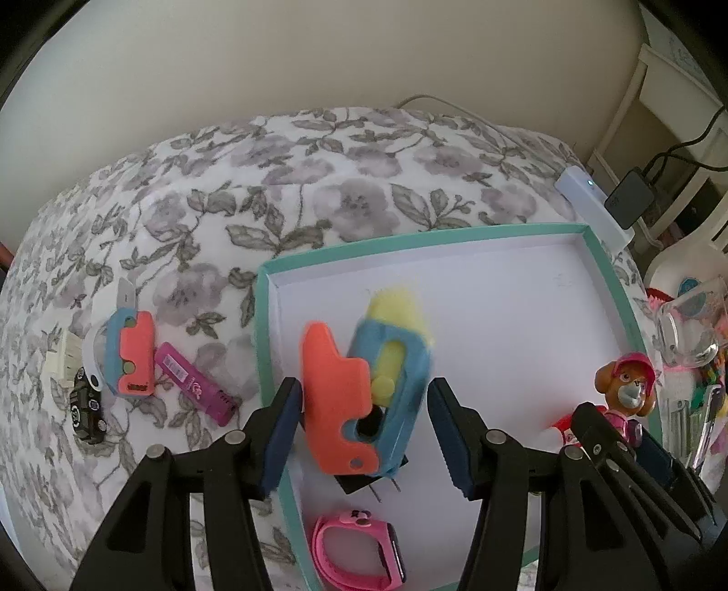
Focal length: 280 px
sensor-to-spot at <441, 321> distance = 0.19 metres
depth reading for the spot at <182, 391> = 0.17 metres
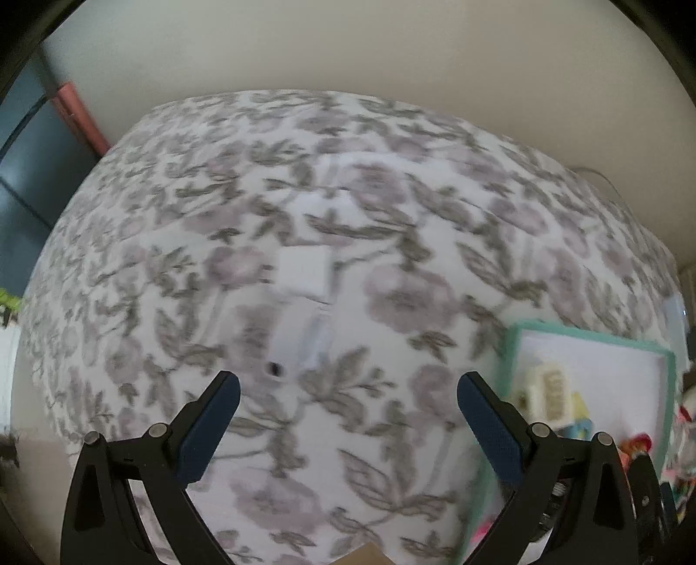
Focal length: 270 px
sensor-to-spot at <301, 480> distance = 0.16 metres
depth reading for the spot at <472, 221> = 0.22 metres
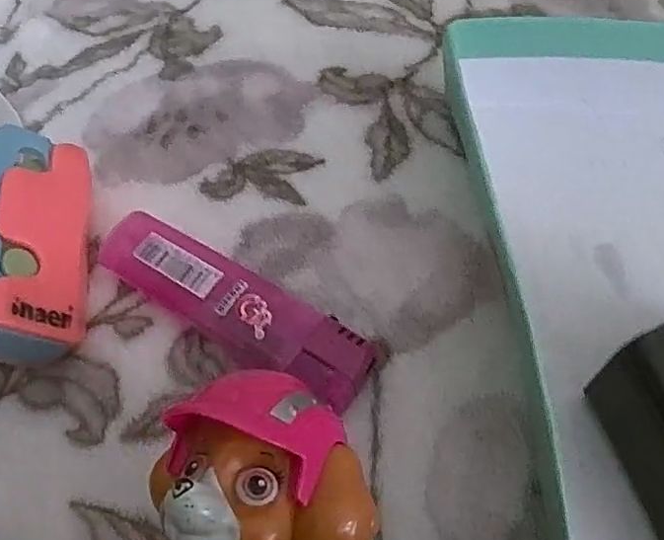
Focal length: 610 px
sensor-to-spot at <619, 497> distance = 0.12 metres
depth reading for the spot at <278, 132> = 0.18 metres
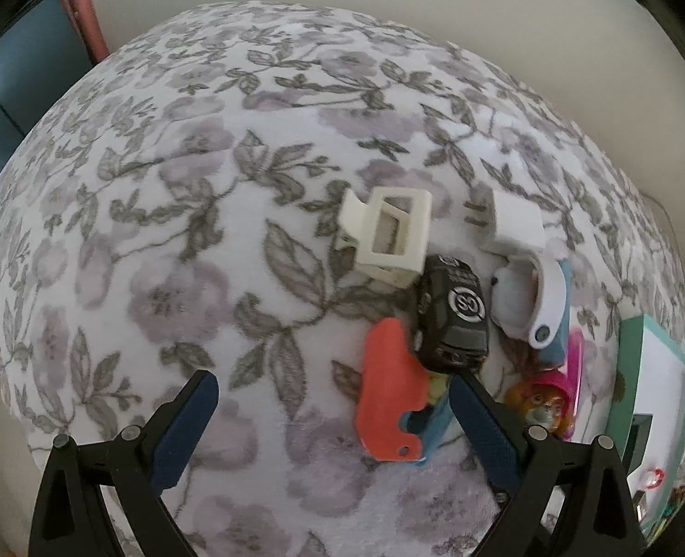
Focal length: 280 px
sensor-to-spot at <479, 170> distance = 0.20 metres
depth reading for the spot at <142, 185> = 0.17 metres
